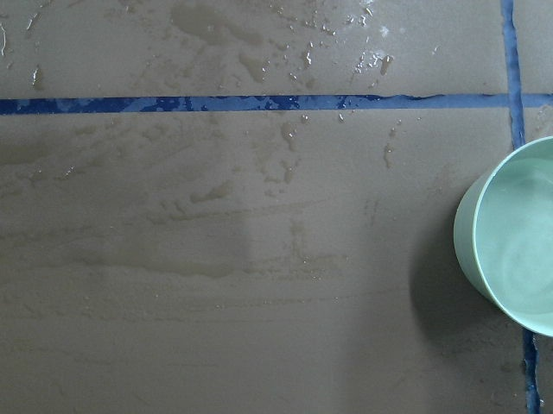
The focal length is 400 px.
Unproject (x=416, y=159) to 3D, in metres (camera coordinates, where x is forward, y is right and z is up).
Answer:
(0.278, 0.097, 0.035)

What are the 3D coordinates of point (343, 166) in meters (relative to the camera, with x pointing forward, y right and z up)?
(0.274, 0.045, 0.030)

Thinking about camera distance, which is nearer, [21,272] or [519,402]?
[21,272]

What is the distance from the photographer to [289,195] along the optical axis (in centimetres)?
27.0

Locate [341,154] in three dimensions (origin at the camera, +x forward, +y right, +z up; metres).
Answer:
(0.274, 0.044, 0.037)

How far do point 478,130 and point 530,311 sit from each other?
0.127m

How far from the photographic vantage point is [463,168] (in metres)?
0.280

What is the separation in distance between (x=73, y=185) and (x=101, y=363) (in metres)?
0.116

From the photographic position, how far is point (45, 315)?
0.254 m

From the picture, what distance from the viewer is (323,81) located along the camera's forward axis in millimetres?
276

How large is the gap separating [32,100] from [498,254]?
0.327 meters

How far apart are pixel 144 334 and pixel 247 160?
0.131m

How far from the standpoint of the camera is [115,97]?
26.4 cm

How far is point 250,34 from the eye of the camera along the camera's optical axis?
0.897ft

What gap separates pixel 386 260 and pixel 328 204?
55 millimetres

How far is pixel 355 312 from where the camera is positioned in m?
0.269

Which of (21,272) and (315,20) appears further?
(315,20)

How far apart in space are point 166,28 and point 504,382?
333 millimetres

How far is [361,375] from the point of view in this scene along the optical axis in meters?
0.267

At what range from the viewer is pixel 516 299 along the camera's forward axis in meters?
0.270
